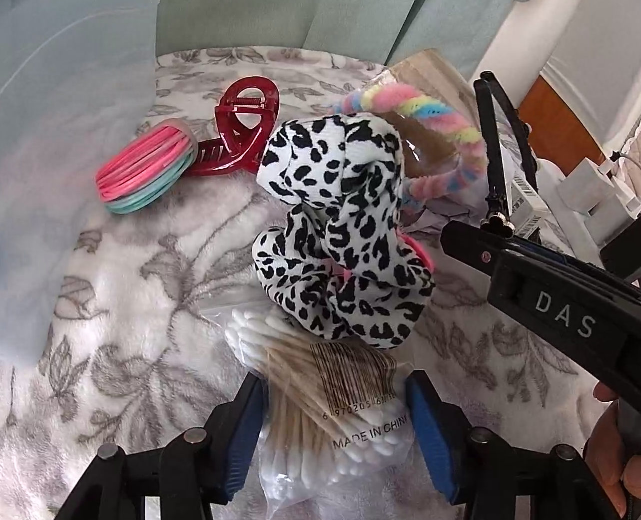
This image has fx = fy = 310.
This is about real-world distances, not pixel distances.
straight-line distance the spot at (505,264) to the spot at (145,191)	16.2 cm
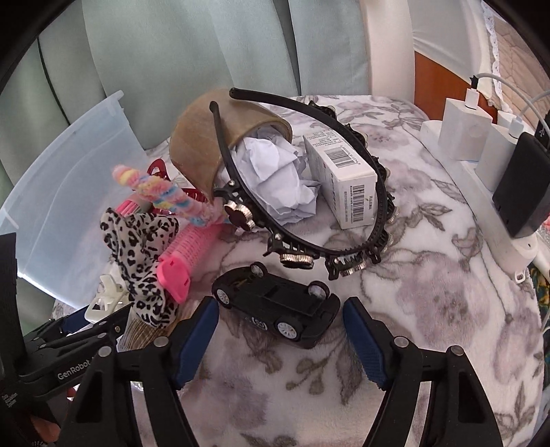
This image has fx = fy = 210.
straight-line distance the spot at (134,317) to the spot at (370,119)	34.3 cm
